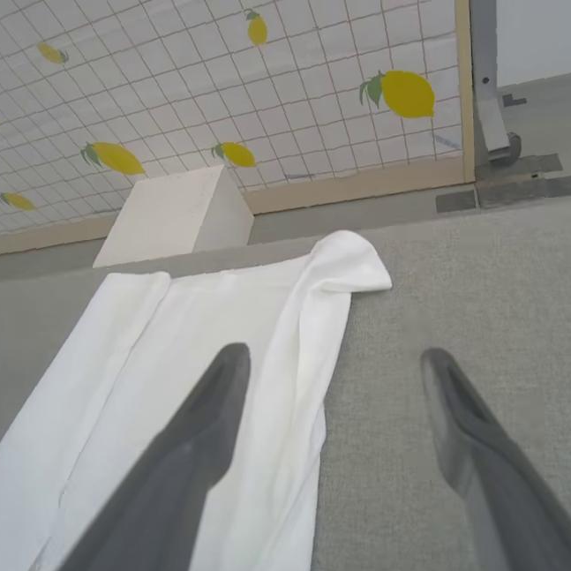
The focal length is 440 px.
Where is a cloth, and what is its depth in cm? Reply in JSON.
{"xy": [160, 323], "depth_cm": 33.7}
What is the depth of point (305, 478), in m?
0.228
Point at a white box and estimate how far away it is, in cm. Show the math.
Pixel: (183, 214)
Edges: (115, 223), (245, 203)
Span in pixels = √((245 - 115)² + (223 - 203)²) = 132 px
True span ≈ 25.5 cm
Depth = focal length · true span / span in pixels = 440 · 25.5 / 132 = 85.0 cm
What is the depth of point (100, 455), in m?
0.280
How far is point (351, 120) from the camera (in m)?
0.721
